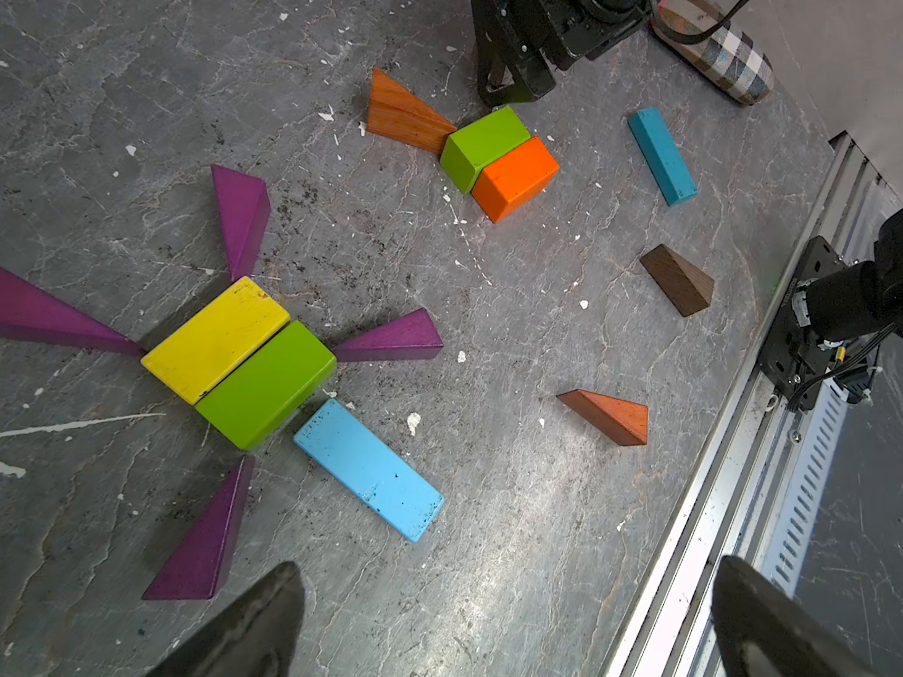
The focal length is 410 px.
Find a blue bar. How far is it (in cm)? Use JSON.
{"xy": [369, 468], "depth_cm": 22.9}
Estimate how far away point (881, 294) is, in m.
0.34
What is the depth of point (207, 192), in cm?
24.3
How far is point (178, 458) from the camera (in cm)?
20.9
